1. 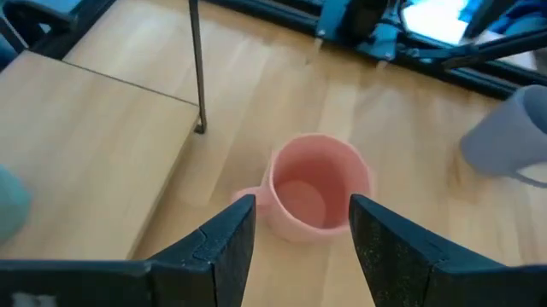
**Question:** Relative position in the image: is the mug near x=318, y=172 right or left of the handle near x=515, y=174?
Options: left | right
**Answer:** left

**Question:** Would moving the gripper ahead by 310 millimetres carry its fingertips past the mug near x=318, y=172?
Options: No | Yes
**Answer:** Yes

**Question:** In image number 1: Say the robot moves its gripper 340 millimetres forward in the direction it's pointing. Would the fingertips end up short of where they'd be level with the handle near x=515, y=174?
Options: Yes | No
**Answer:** No

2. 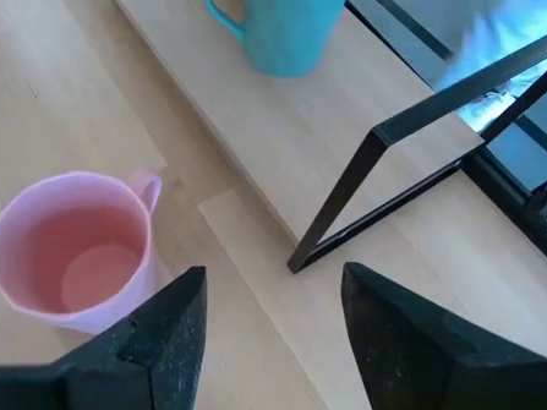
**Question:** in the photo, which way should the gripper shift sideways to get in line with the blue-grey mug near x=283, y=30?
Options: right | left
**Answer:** right

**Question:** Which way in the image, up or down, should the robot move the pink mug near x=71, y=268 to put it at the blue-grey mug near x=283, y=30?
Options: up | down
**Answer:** up

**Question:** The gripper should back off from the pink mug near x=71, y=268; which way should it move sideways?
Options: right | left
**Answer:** right

